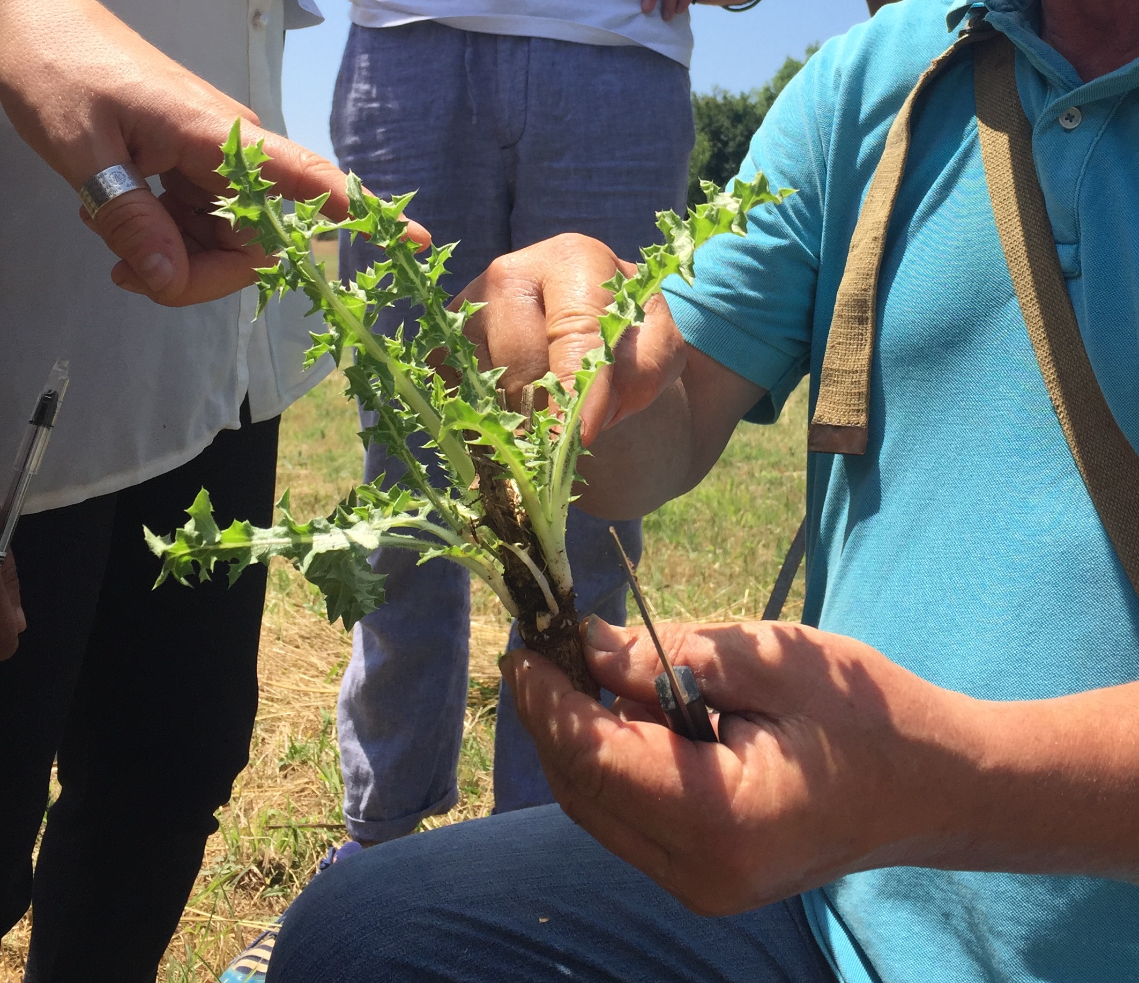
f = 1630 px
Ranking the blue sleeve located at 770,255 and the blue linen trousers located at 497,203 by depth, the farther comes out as the blue linen trousers.
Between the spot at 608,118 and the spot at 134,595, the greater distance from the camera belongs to the spot at 608,118.
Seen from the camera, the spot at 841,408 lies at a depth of 98.2 centimetres.
